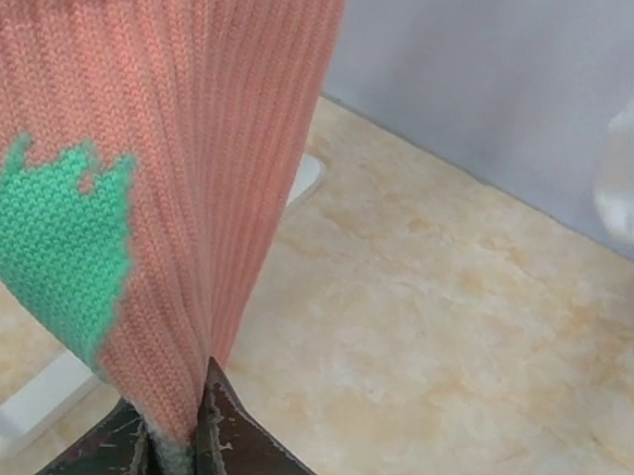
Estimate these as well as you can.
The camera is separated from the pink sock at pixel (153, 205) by 8.8 cm.
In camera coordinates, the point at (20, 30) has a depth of 7.5 cm.
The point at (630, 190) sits 43.9 cm from the camera.
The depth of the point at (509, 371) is 50.9 cm.
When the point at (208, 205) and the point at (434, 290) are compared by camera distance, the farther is the point at (434, 290).
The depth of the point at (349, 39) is 69.1 cm.
